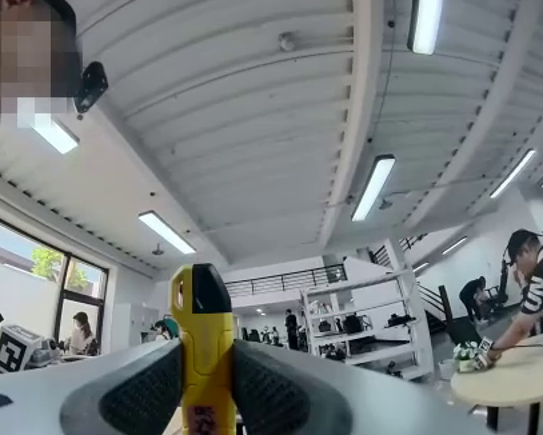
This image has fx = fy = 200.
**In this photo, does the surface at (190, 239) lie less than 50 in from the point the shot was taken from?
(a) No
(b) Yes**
(a)

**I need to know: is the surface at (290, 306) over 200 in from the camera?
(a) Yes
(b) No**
(a)

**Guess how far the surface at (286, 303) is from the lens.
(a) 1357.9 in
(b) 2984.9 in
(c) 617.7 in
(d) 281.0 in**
(d)

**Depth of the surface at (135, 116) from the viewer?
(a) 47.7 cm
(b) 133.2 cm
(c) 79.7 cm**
(b)

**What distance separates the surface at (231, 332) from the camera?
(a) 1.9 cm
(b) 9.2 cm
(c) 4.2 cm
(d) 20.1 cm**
(b)

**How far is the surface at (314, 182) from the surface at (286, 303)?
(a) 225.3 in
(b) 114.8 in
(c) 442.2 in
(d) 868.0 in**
(a)

